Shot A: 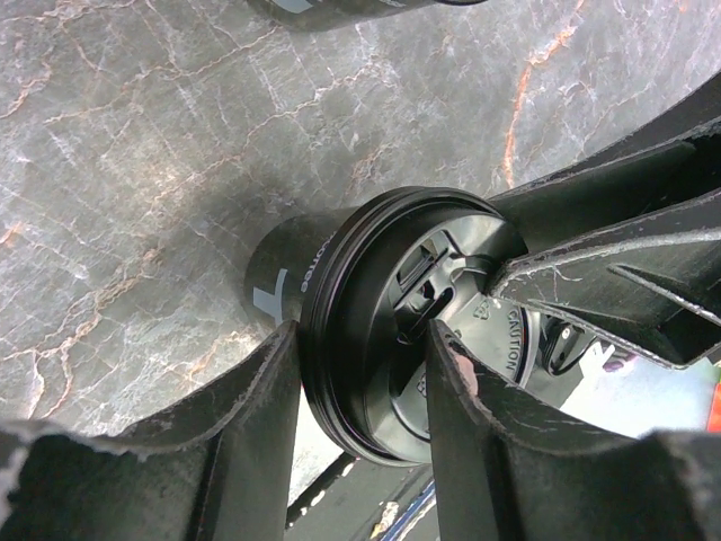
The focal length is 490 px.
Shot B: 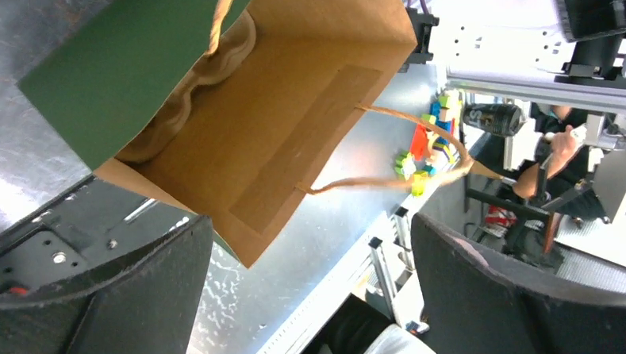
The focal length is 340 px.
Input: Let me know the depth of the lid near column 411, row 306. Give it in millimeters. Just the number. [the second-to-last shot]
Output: 135
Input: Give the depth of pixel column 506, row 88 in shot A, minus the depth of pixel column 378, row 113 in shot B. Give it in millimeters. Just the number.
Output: -418
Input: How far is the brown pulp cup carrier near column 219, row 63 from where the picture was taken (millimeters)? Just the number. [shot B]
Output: 371
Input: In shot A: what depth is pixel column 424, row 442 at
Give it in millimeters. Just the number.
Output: 144
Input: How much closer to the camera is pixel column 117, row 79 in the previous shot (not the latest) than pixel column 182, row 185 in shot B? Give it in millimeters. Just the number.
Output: 129
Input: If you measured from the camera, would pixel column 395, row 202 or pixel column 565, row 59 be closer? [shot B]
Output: pixel column 565, row 59
